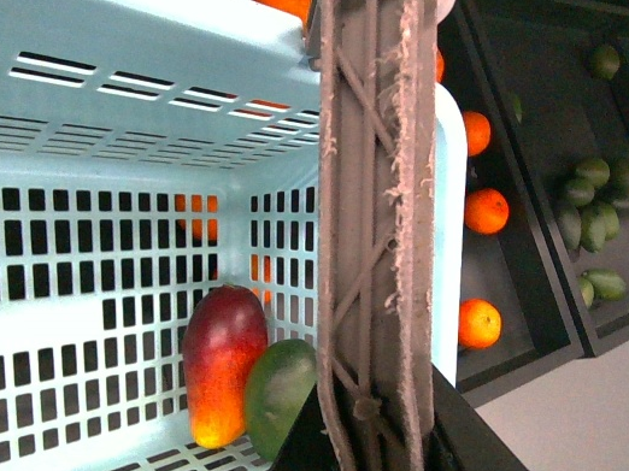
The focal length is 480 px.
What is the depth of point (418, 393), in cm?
6.9
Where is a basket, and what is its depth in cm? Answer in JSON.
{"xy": [123, 121], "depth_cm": 21.9}
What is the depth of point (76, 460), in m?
0.322
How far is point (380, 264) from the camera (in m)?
0.070
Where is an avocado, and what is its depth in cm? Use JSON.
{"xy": [607, 283], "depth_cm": 84.9}
